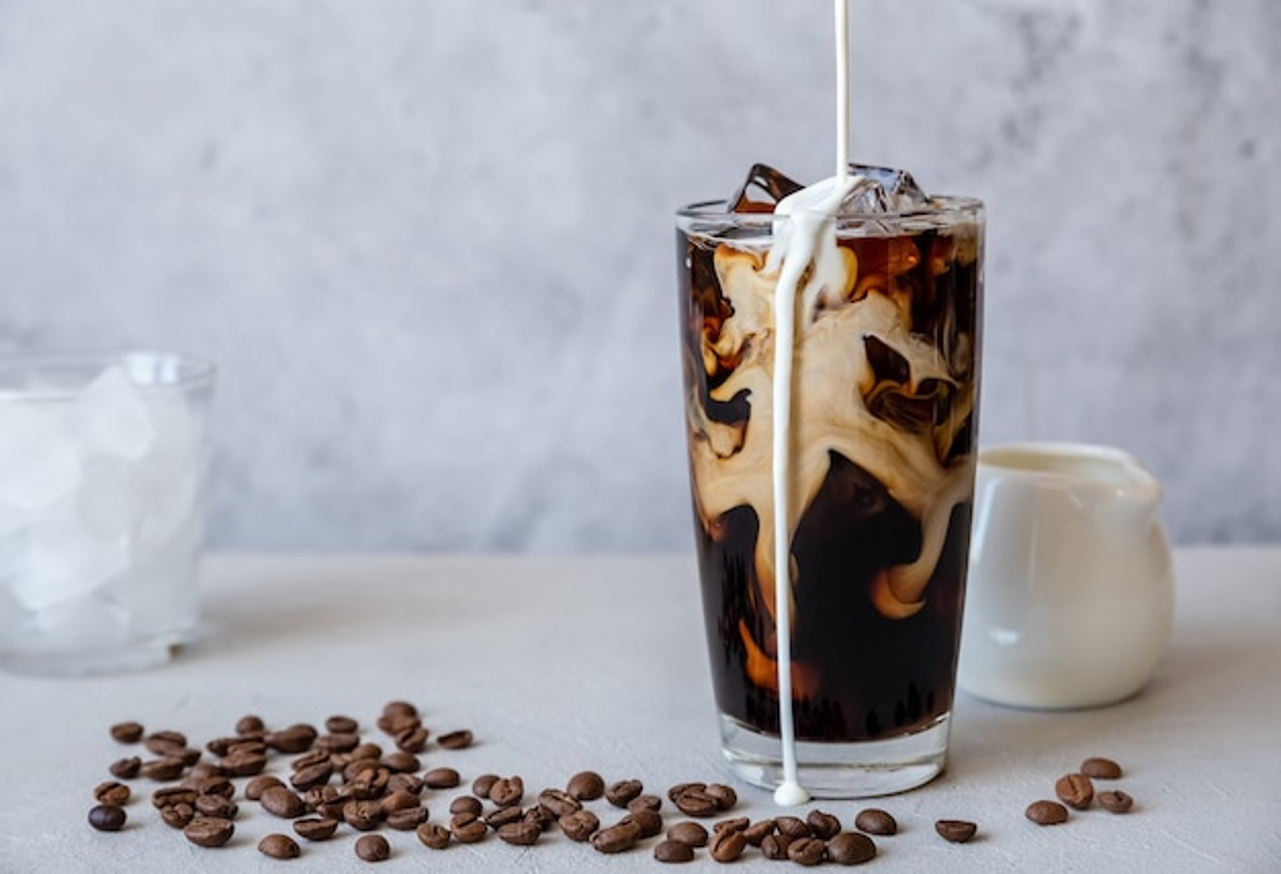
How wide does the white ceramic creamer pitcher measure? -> Roughly 55 mm.
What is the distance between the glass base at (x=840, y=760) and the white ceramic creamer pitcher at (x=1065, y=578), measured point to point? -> Roughly 95 mm.
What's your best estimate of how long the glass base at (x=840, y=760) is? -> Roughly 55 mm.
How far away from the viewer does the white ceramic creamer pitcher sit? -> Roughly 751 mm.
